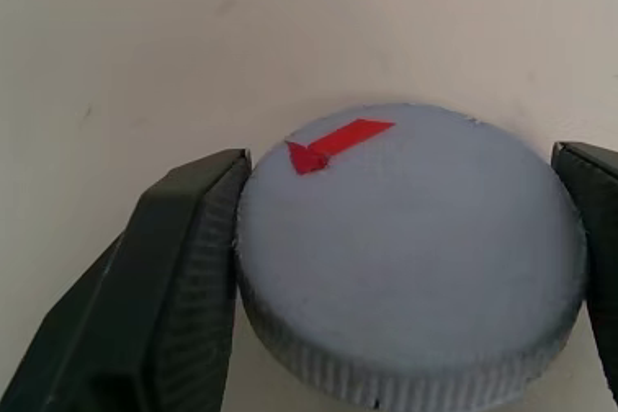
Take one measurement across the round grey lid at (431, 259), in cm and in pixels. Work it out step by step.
Physical size: about 4.5 cm
Edge pixels: (237, 259), (586, 259)
Apparent size = 586 - 237 = 349 px
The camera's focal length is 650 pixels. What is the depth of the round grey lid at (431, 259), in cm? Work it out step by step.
Depth = focal length * physical size / apparent size = 650 * 4.5 / 349 = 8.4 cm
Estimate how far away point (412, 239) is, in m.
0.083
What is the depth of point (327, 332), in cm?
7.5
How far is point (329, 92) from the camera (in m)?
0.123
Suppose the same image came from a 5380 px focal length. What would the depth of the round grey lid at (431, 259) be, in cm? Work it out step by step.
Depth = focal length * physical size / apparent size = 5380 * 4.5 / 349 = 69.4 cm
